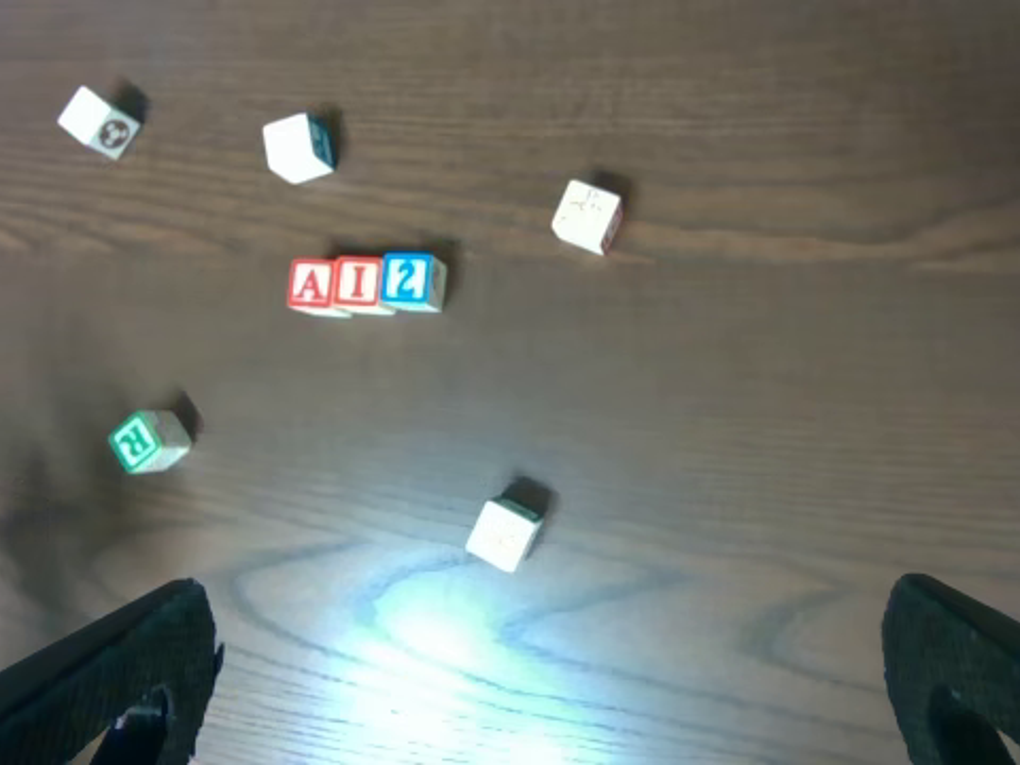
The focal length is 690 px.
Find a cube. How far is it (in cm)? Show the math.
Location: (300, 156)
Endpoints: (288, 117), (309, 179)
Size in pixels = √((309 - 288)² + (179 - 117)²) = 65 px
True size ≈ 3.9 cm
Depth = focal length × true size / size in pixels = 690 × 3.9 / 65 = 41.4 cm
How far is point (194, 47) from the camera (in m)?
0.481
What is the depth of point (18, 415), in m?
0.489
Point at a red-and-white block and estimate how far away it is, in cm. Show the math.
Location: (311, 273)
Endpoints: (317, 260), (317, 315)
Size in pixels = 315 - 260 = 55 px
True size ≈ 3.4 cm
Depth = focal length × true size / size in pixels = 690 × 3.4 / 55 = 42.7 cm
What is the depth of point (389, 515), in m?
0.429
